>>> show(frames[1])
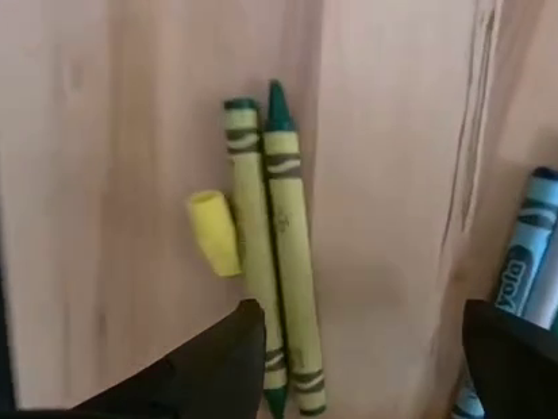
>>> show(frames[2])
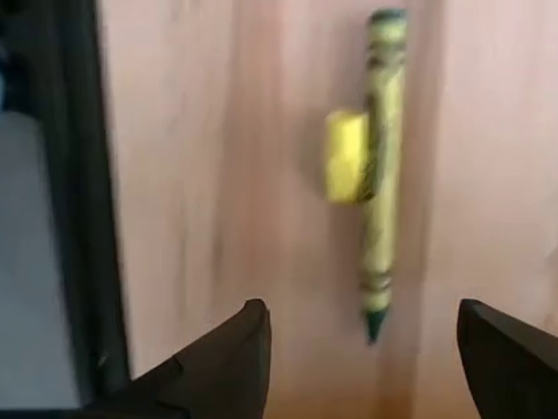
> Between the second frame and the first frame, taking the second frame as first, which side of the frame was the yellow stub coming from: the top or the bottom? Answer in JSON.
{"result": "the top"}
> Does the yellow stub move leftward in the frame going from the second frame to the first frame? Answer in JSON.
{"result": "yes"}
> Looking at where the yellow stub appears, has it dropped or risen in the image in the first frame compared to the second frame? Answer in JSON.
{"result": "dropped"}
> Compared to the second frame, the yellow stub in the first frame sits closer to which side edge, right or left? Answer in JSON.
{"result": "left"}
